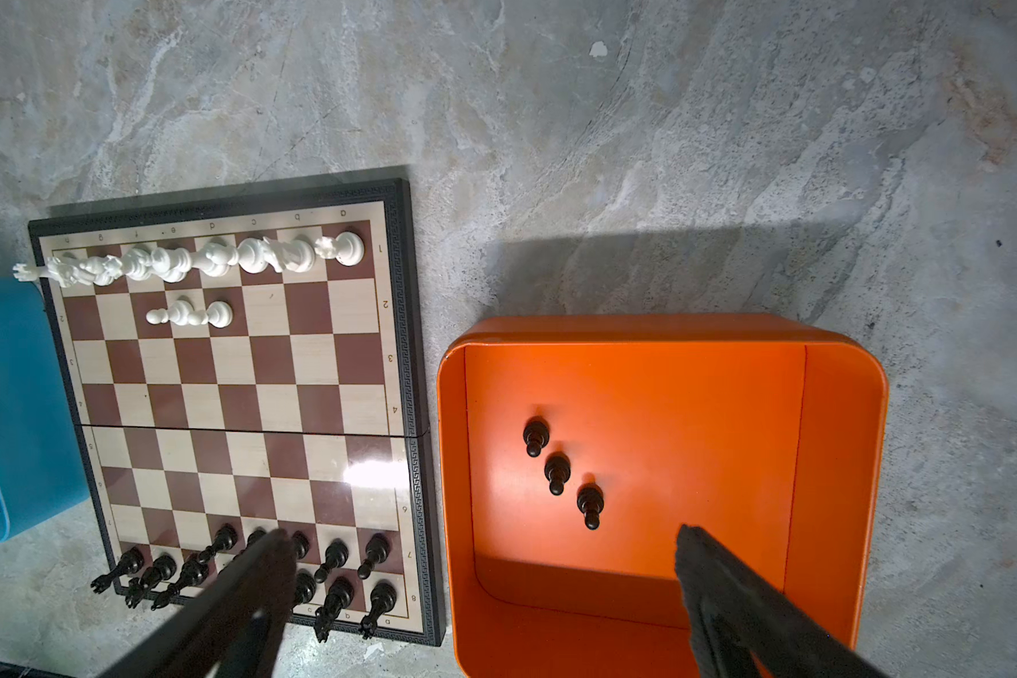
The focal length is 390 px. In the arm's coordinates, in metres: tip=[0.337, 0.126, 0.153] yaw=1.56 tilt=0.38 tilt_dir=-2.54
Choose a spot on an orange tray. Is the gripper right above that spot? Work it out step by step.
Orange tray: pixel (717, 418)
Going straight down, the gripper lands at: (531, 380)
Offset right in the picture ≈ 0.102 m
Offset up in the picture ≈ -0.015 m
Picture right, in the arm's axes = (cos(yaw), sin(yaw)) = (cos(1.56), sin(1.56)) = (0.011, 1.000)
Picture up, in the arm's axes = (-sin(yaw), cos(yaw)) = (-1.000, 0.011)
Move = offset right * picture right + offset up * picture up = 0.102 * (0.011, 1.000) + (-0.015) * (-1.000, 0.011) = (0.016, 0.102) m
Target = tip + move = (0.337, 0.126) + (0.016, 0.102) = (0.353, 0.228) m
Length of the move = sqrt(0.016^2 + 0.102^2) = 0.103 m
Lined up (within 0.02 m)? 0.103 >= 0.02, so no
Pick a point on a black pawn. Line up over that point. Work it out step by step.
Black pawn: pixel (377, 550)
Going straight down, the gripper lands at: (531, 380)
Offset right in the picture ≈ -0.097 m
Offset up in the picture ≈ -0.108 m
Picture right, in the arm's axes = (cos(yaw), sin(yaw)) = (cos(1.56), sin(1.56)) = (0.011, 1.000)
Picture up, in the arm's axes = (-sin(yaw), cos(yaw)) = (-1.000, 0.011)
Move = offset right * picture right + offset up * picture up = -0.097 * (0.011, 1.000) + (-0.108) * (-1.000, 0.011) = (0.107, -0.098) m
Target = tip + move = (0.337, 0.126) + (0.107, -0.098) = (0.444, 0.028) m
Length of the move = sqrt(0.107^2 + (-0.098)^2) = 0.145 m
Already lined up (within 0.02 m)? 0.145 >= 0.02, so no
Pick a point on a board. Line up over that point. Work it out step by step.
Board: pixel (255, 424)
Going straight down, the gripper lands at: (531, 380)
Offset right in the picture ≈ -0.188 m
Offset up in the picture ≈ -0.036 m
Picture right, in the arm's axes = (cos(yaw), sin(yaw)) = (cos(1.56), sin(1.56)) = (0.011, 1.000)
Picture up, in the arm's axes = (-sin(yaw), cos(yaw)) = (-1.000, 0.011)
Move = offset right * picture right + offset up * picture up = -0.188 * (0.011, 1.000) + (-0.036) * (-1.000, 0.011) = (0.034, -0.188) m
Target = tip + move = (0.337, 0.126) + (0.034, -0.188) = (0.371, -0.062) m
Length of the move = sqrt(0.034^2 + (-0.188)^2) = 0.191 m
Already lined up (within 0.02 m)? 0.191 >= 0.02, so no
